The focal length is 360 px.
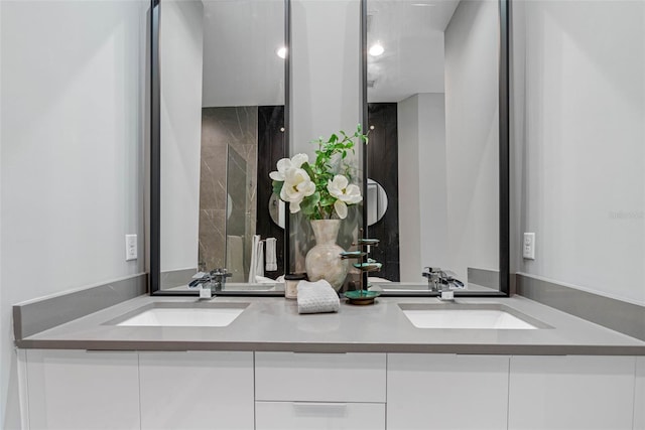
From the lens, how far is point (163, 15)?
156 centimetres

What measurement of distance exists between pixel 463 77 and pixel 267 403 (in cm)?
139

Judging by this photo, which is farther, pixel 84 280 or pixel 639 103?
pixel 84 280

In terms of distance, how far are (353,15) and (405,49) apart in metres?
0.27

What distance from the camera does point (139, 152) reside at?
1504 millimetres

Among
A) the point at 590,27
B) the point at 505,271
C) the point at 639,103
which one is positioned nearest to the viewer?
the point at 639,103

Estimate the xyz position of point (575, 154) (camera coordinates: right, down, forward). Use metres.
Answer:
(0.80, -0.19, 1.14)

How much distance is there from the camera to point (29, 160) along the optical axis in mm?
968

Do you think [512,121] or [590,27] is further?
[512,121]

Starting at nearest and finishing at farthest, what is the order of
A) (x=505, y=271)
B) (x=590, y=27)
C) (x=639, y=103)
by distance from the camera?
(x=639, y=103)
(x=590, y=27)
(x=505, y=271)

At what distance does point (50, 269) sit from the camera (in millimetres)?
1041

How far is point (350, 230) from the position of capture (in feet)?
5.05

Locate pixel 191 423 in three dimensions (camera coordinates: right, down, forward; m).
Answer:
(-0.34, 0.54, 0.93)

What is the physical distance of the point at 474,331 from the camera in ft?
3.26

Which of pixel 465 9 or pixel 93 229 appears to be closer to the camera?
pixel 93 229

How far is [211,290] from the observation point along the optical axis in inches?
57.4

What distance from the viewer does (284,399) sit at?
0.92m

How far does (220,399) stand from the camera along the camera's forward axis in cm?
93

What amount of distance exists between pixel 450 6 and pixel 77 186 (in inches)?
62.0

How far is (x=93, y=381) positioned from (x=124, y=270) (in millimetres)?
531

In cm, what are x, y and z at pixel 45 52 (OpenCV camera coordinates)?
(-79, -46, 102)

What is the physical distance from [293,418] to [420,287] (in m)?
0.76

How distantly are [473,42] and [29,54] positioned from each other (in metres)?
1.54
